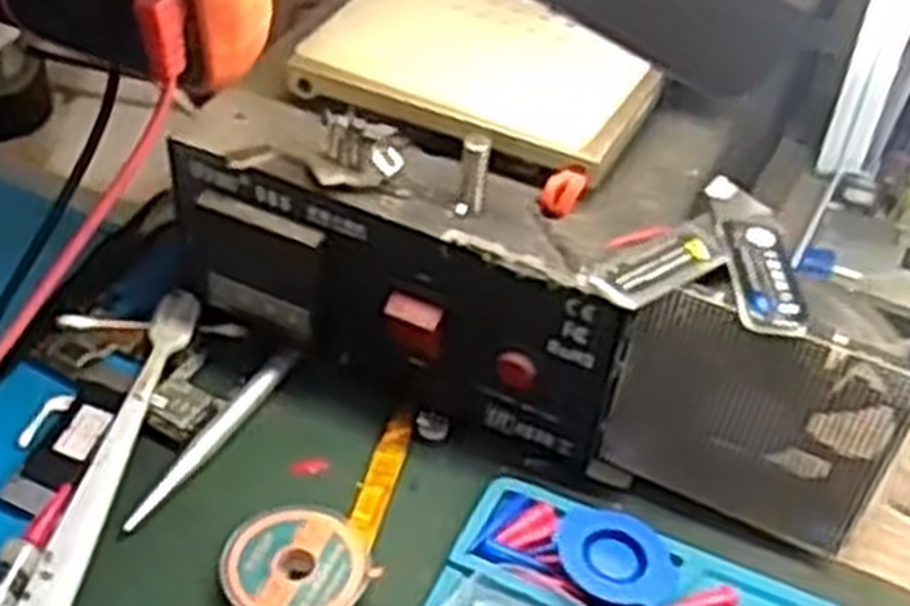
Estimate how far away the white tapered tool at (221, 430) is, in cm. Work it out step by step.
Opposite edges: (296, 350), (121, 531)
Physical size across the line of sight ≈ 8.8 cm
Apparent size = √((296 - 121)² + (531 - 350)²) = 252 px
Focal length ≈ 1240 px
Distance from the camera = focal length × physical size / apparent size = 1240 × 8.8 / 252 = 43.3 cm
